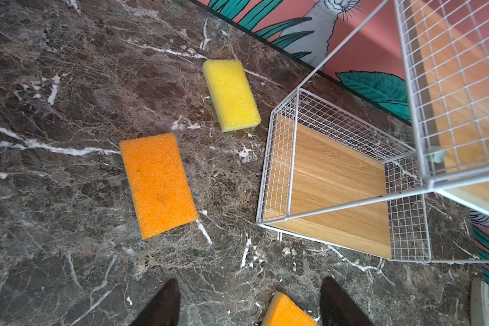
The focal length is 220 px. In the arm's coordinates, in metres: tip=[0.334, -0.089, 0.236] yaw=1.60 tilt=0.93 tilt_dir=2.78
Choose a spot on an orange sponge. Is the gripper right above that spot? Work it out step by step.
Orange sponge: at (160, 190)
Spot straight below the gripper: (169, 267)
Offset right in the picture: about -0.024 m
Offset up in the picture: about 0.084 m
Picture right, in the arm's axes = (cos(yaw), sin(yaw)) = (cos(1.60), sin(1.60)) = (-0.029, 1.000)
Picture up, in the arm's axes = (-sin(yaw), cos(yaw)) = (-1.000, -0.029)
Move = offset right * picture right + offset up * picture up = -0.024 * (-0.029, 1.000) + 0.084 * (-1.000, -0.029) = (-0.083, -0.026) m
Target = tip + move = (0.334, -0.089) + (-0.083, -0.026) = (0.251, -0.115) m
Distance to move = sqrt((-0.083)^2 + (-0.026)^2) = 0.087 m
Lined up (within 0.02 m)? 0.087 >= 0.02, so no
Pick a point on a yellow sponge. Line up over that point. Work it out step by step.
Yellow sponge: at (231, 95)
Spot straight below the gripper: (169, 267)
Offset right in the picture: about 0.066 m
Offset up in the picture: about 0.243 m
Picture right, in the arm's axes = (cos(yaw), sin(yaw)) = (cos(1.60), sin(1.60)) = (-0.029, 1.000)
Picture up, in the arm's axes = (-sin(yaw), cos(yaw)) = (-1.000, -0.029)
Move = offset right * picture right + offset up * picture up = 0.066 * (-0.029, 1.000) + 0.243 * (-1.000, -0.029) = (-0.245, 0.059) m
Target = tip + move = (0.334, -0.089) + (-0.245, 0.059) = (0.089, -0.030) m
Distance to move = sqrt((-0.245)^2 + 0.059^2) = 0.252 m
Lined up to begin with (within 0.02 m)? 0.252 >= 0.02, so no
